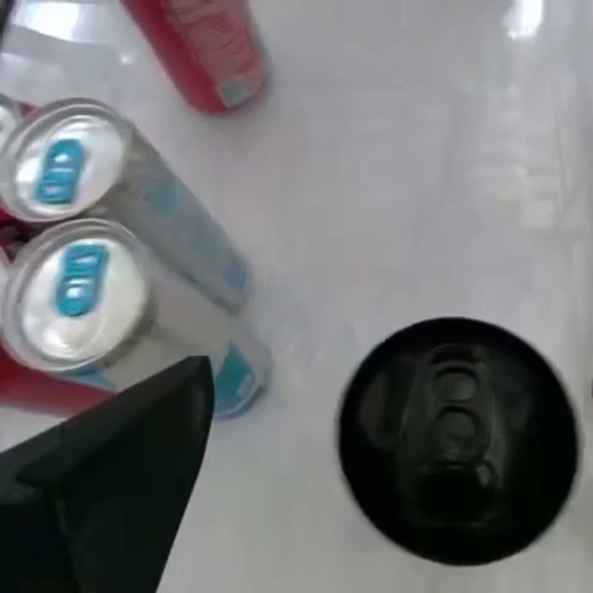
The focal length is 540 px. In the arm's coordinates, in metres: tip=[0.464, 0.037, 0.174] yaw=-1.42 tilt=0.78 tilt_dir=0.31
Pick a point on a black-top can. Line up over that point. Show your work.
Black-top can: at (455, 432)
Spot straight below the gripper: (409, 399)
Error right in the picture ≈ 0.010 m
Error up in the picture ≈ -0.008 m
Picture right, in the arm's axes = (cos(yaw), sin(yaw)) = (cos(-1.42), sin(-1.42)) = (0.150, -0.989)
Picture up, in the arm's axes = (-sin(yaw), cos(yaw)) = (0.989, 0.150)
Move = error right × picture right + error up × picture up = 0.010 × (0.150, -0.989) + (-0.008) × (0.989, 0.150) = (-0.006, -0.011) m
New position = tip + move = (0.464, 0.037) + (-0.006, -0.011) = (0.458, 0.026) m
Length of the move = √((-0.006)² + (-0.011)²) = 0.013 m
Lined up before the move (within 0.02 m)? 0.013 < 0.02, so yes
